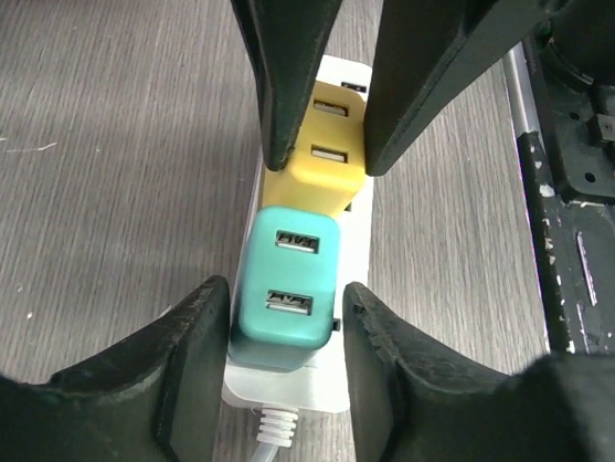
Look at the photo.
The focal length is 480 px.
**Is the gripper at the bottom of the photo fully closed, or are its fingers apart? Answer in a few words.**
Open, fingers apart

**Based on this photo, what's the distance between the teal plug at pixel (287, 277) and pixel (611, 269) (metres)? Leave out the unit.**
0.201

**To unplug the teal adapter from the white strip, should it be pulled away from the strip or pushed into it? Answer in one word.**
Away

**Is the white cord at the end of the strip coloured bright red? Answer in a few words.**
No, it isn't red

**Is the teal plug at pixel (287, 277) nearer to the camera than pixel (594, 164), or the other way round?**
teal plug at pixel (287, 277)

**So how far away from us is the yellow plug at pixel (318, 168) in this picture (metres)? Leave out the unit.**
0.146

